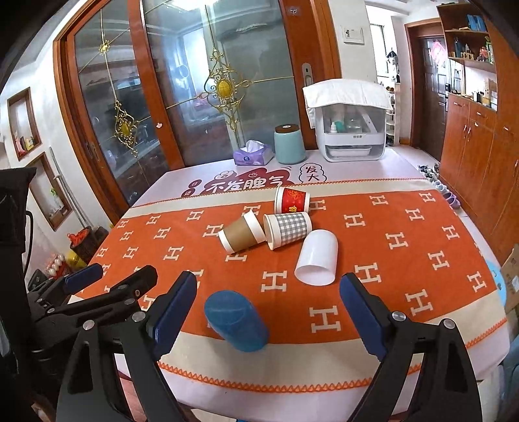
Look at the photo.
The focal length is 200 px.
Which way does the towel-draped bottle sterilizer travel if it's shoved inward, toward the photo's middle, right or left?
a: left b: right
a

Sliding the camera sideways to get the towel-draped bottle sterilizer out of the shot quickest, which way should it move, right or left?
a: left b: right
a

